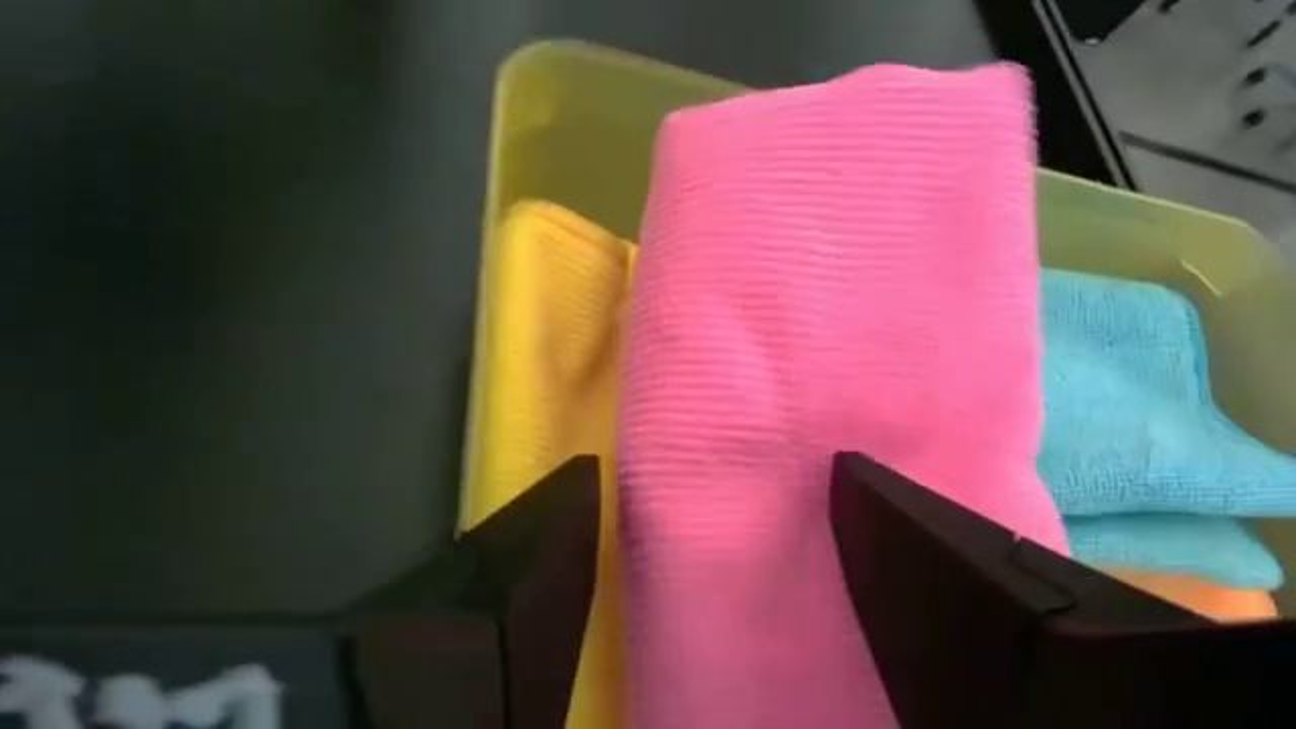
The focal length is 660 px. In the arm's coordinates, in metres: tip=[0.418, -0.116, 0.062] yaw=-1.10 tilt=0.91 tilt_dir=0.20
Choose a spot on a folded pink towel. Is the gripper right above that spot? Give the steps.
Folded pink towel: at (811, 345)
Where the gripper would land: (714, 479)
Offset right in the image ≈ 0.013 m
Offset up in the image ≈ 0.020 m
Image right, in the arm's axes = (cos(yaw), sin(yaw)) = (cos(-1.10), sin(-1.10)) = (0.454, -0.891)
Image up, in the arm's axes = (-sin(yaw), cos(yaw)) = (0.891, 0.454)
Move = offset right × image right + offset up × image up = 0.013 × (0.454, -0.891) + 0.020 × (0.891, 0.454) = (0.024, -0.003) m
Goal = tip + move = (0.418, -0.116) + (0.024, -0.003) = (0.442, -0.119) m
Distance to move = √(0.024² + (-0.003)²) = 0.024 m
Lined up (within 0.02 m)? 0.024 ≥ 0.02, so no
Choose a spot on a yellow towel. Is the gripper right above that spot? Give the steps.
Yellow towel: at (543, 304)
Where the gripper would land: (714, 479)
Offset right in the image ≈ -0.029 m
Offset up in the image ≈ 0.037 m
Image right, in the arm's axes = (cos(yaw), sin(yaw)) = (cos(-1.10), sin(-1.10)) = (0.454, -0.891)
Image up, in the arm's axes = (-sin(yaw), cos(yaw)) = (0.891, 0.454)
Move = offset right × image right + offset up × image up = -0.029 × (0.454, -0.891) + 0.037 × (0.891, 0.454) = (0.020, 0.043) m
Goal = tip + move = (0.418, -0.116) + (0.020, 0.043) = (0.438, -0.073) m
Distance to move = √(0.020² + 0.043²) = 0.047 m
Lined up (within 0.02 m)? 0.047 ≥ 0.02, so no
